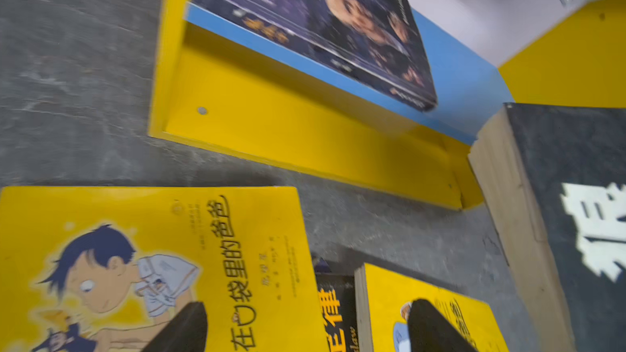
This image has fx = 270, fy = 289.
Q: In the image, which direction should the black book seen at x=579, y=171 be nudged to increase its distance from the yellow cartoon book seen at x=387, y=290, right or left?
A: Right.
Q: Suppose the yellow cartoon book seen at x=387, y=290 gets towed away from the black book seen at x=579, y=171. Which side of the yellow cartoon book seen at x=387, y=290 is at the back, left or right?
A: Right.
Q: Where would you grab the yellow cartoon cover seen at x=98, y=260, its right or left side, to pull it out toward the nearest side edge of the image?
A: Left.
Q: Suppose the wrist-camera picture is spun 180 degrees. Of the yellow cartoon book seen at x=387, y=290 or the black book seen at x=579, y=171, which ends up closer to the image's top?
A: The yellow cartoon book.
